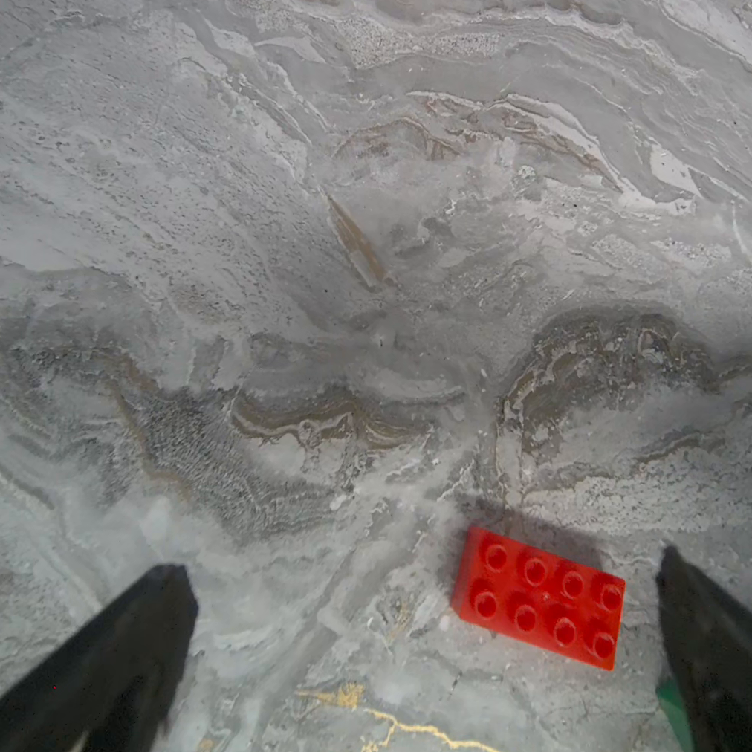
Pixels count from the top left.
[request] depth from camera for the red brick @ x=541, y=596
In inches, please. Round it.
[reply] It's 8 inches away.
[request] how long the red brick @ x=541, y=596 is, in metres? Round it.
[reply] close to 0.07 metres
